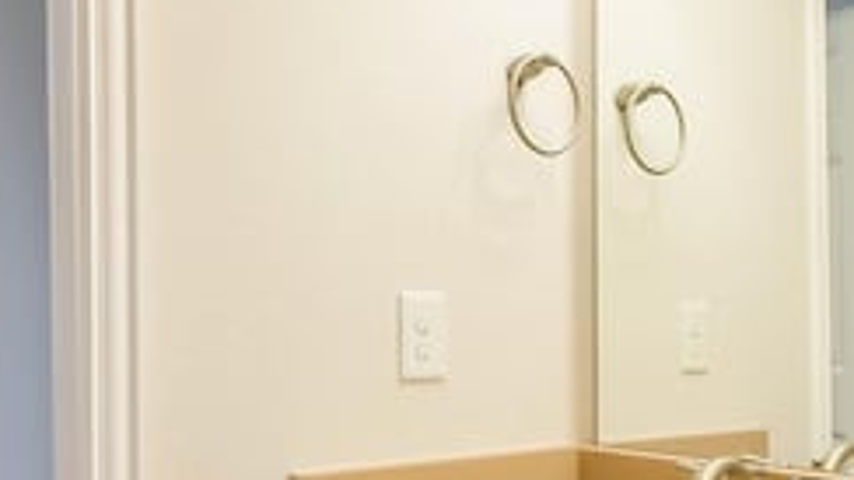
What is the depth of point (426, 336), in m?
1.17
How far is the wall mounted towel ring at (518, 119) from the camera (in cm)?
130.2
